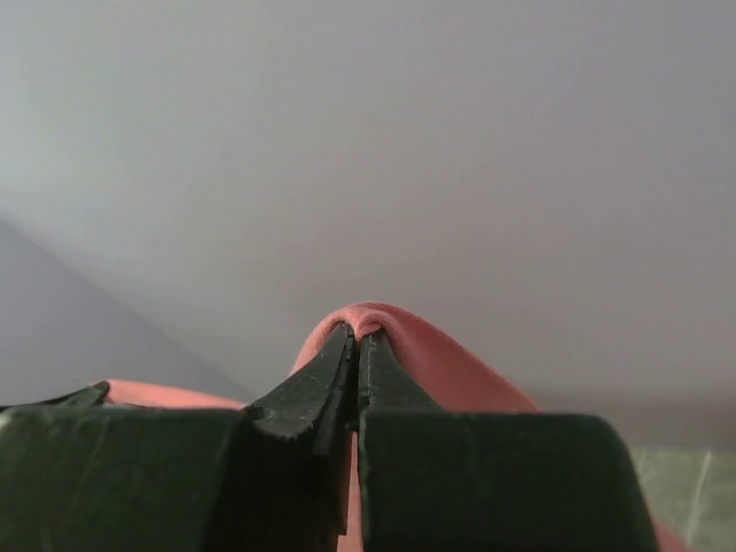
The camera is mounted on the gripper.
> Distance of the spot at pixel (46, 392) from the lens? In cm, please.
75.3
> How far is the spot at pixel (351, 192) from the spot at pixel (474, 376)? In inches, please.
10.5
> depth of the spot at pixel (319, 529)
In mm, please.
69
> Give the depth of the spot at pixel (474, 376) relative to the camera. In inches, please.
7.2
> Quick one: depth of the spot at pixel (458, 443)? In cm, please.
3.2
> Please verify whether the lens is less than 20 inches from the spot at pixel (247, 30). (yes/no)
Yes.
